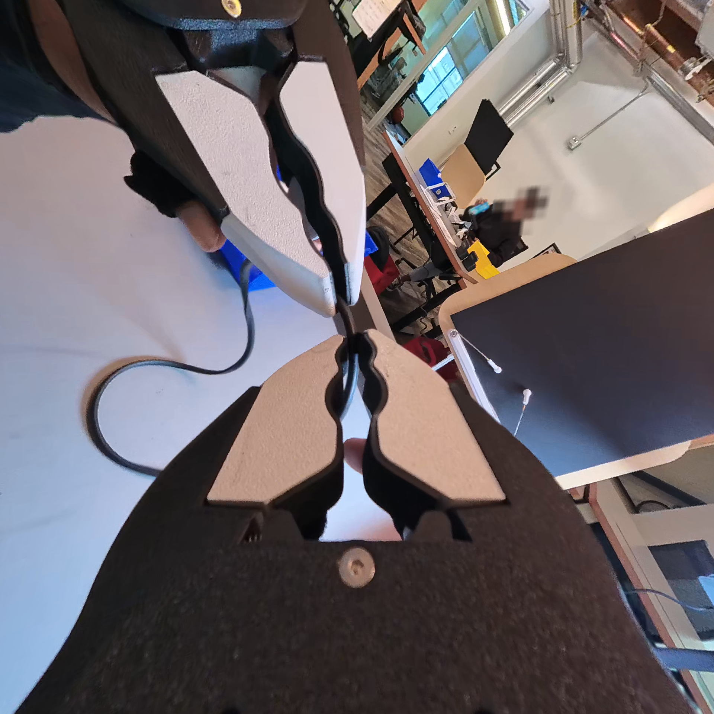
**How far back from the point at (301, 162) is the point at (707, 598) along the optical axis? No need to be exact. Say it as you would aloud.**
One hundred fifty-two centimetres.

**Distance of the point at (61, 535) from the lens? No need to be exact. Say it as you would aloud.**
Twenty centimetres.

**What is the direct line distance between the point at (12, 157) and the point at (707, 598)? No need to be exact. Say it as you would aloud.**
Three hundred three centimetres.

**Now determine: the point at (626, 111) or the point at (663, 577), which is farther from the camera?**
The point at (626, 111).

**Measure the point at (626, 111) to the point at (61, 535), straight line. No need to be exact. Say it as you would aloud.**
Five hundred seventy-one centimetres.

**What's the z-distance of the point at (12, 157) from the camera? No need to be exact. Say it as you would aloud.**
Twenty-nine centimetres.

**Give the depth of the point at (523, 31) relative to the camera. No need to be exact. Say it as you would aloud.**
Three hundred seventy-one centimetres.

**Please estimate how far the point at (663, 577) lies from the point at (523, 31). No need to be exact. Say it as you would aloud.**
Five hundred sixty-four centimetres.

